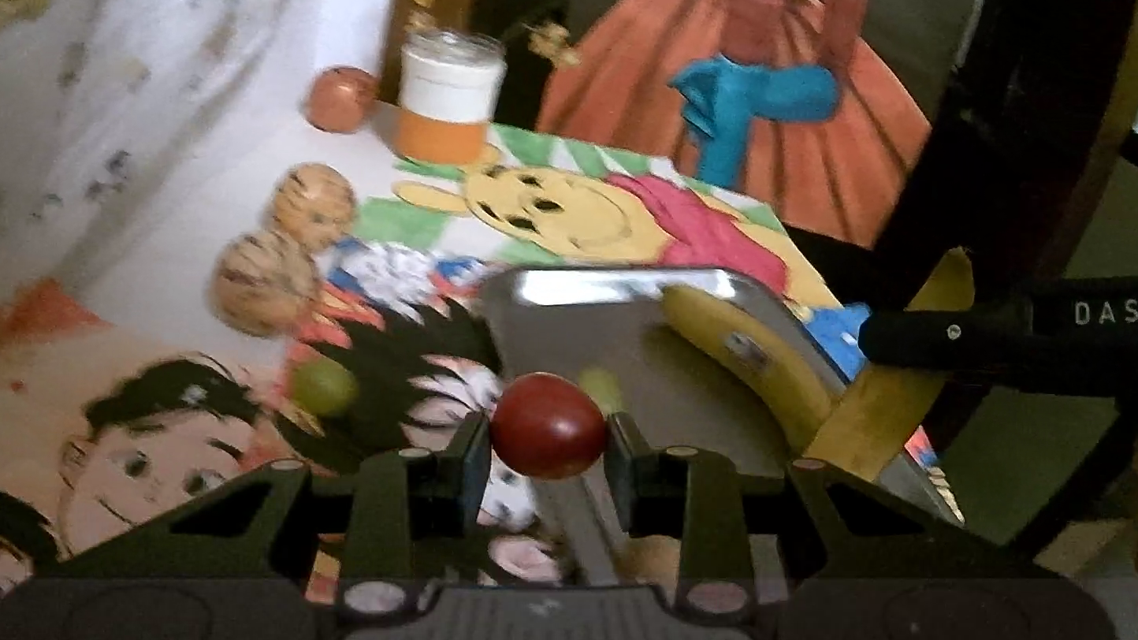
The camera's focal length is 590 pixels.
How far do you reckon the reddish apple at column 340, row 99 is from the metal tray at column 581, row 324?
A: 30.6 cm B: 62.7 cm C: 128.2 cm
A: 30.6 cm
How far do you reckon the small red fruit at column 549, row 426 is from the cartoon mat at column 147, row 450?
A: 17.0 cm B: 25.3 cm
A: 17.0 cm
How far do you reckon the green grape at column 325, row 387 is from the white-and-orange jar at column 451, row 107?
A: 60.7 cm B: 29.2 cm C: 42.1 cm
B: 29.2 cm
which is nearer, the white-and-orange jar or the green grape
A: the white-and-orange jar B: the green grape
B: the green grape
Find the distance between the small red fruit and the camera.
A: 13.7 cm B: 25.6 cm C: 47.9 cm D: 7.3 cm
A: 13.7 cm
Estimate the distance between the camera and the metal tray.
A: 33.7 cm B: 15.7 cm
A: 33.7 cm
What's the minimum gripper opening that fits around the white-and-orange jar?
A: 5.2 cm B: 12.7 cm C: 8.1 cm
C: 8.1 cm
